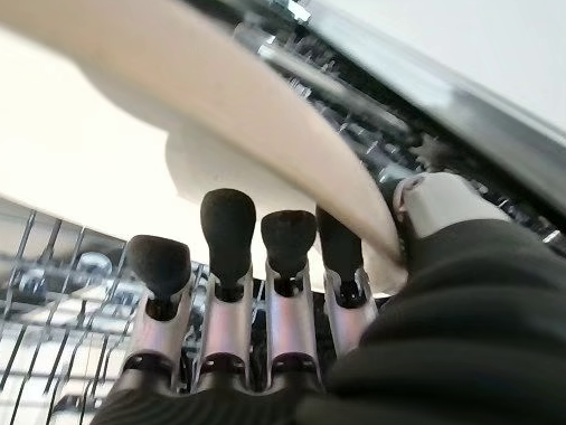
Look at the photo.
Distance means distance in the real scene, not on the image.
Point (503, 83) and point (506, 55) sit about 1.3cm from each other.
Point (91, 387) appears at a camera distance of 39.5cm.
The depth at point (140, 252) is 8.2cm.
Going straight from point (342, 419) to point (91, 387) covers 45.6cm.
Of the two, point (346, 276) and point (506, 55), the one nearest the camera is point (346, 276).
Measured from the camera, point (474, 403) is 4.7cm away.
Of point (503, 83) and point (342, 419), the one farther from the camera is point (503, 83).
